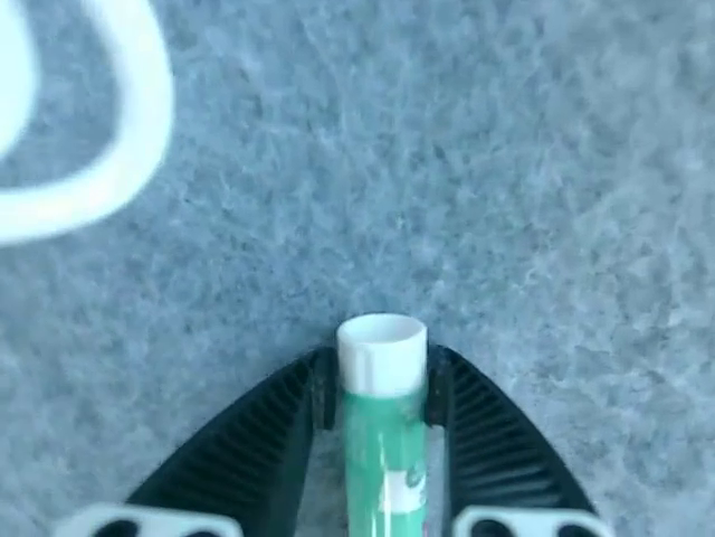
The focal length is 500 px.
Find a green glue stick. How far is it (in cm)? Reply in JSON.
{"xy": [381, 346], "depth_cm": 10.5}
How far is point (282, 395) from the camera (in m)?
0.11
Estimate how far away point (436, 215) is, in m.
0.12
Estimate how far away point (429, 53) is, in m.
0.11
